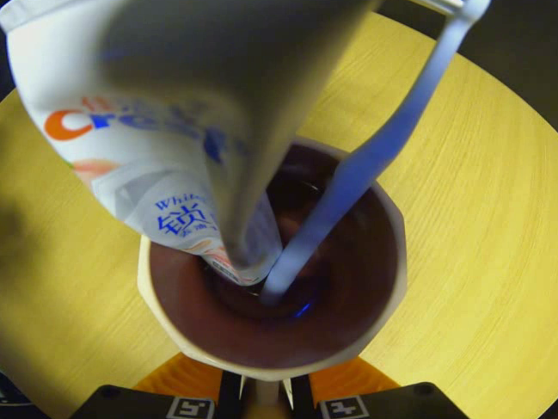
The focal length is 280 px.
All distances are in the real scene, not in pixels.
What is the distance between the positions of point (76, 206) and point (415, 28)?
0.50 m

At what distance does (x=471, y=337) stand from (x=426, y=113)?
24.0 centimetres

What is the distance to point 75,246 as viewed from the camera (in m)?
0.19

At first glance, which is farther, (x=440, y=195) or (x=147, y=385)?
(x=440, y=195)

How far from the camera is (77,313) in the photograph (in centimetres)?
17.6

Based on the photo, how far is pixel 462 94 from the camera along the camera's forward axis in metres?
0.24

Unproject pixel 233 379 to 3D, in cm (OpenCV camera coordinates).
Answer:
(-1.6, 7.2, 8.4)

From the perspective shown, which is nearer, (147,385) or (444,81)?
(147,385)

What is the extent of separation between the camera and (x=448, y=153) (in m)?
0.22

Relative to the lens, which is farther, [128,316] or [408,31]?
[408,31]

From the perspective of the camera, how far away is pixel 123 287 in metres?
0.18

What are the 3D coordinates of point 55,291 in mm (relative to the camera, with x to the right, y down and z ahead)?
(-203, 86, 180)

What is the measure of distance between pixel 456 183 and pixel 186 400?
0.843ft

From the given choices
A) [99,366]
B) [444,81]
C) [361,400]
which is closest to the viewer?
[361,400]

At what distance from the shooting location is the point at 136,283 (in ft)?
0.61

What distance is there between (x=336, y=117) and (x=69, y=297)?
0.30m

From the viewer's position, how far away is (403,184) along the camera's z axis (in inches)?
8.27

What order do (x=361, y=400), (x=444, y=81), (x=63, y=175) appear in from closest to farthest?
(x=361, y=400) → (x=63, y=175) → (x=444, y=81)

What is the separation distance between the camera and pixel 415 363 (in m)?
0.17

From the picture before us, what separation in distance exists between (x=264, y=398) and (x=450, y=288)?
17.8 cm

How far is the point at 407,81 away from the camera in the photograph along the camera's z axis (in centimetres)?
24.5

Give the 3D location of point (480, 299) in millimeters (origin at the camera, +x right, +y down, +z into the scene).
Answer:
(173, 87, 178)

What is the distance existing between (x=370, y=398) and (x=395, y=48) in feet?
1.21
